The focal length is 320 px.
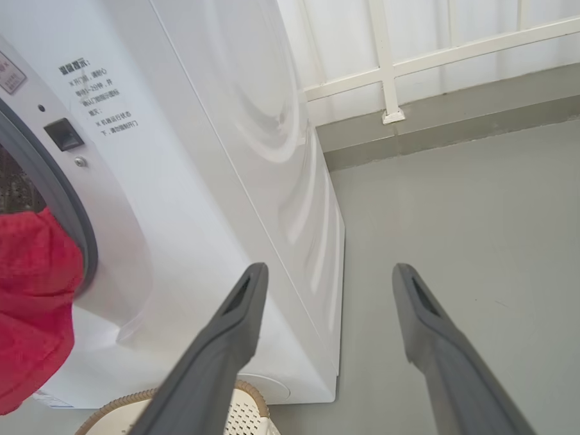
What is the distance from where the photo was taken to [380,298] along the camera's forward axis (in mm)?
590

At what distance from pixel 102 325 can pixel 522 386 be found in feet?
1.849

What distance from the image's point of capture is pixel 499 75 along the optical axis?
3.275 ft

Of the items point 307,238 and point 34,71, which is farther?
point 307,238

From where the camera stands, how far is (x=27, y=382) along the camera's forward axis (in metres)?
0.298

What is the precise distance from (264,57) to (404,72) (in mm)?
701

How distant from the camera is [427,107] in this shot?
1025mm

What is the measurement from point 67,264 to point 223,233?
0.174 metres

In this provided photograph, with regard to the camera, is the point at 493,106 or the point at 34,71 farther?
the point at 493,106

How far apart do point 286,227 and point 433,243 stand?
411mm

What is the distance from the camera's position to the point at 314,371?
405mm

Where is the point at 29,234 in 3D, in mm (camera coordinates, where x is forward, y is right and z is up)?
(303, -236, -16)

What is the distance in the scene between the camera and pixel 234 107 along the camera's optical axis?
0.309 meters

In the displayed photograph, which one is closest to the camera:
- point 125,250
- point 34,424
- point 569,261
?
point 125,250

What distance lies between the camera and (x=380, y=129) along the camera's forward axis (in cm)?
99.7

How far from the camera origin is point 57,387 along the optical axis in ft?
1.853

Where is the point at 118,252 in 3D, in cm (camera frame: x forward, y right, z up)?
(33.7, -17.3, -3.6)

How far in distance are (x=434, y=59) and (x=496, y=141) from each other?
312 mm

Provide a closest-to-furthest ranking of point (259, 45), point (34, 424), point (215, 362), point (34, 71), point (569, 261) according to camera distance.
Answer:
1. point (215, 362)
2. point (34, 71)
3. point (259, 45)
4. point (569, 261)
5. point (34, 424)

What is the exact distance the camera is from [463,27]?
896mm

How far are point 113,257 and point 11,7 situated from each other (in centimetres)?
22.9

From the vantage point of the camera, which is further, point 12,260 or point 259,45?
point 259,45

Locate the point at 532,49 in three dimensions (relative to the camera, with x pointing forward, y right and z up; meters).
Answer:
(0.932, 0.782, 0.547)
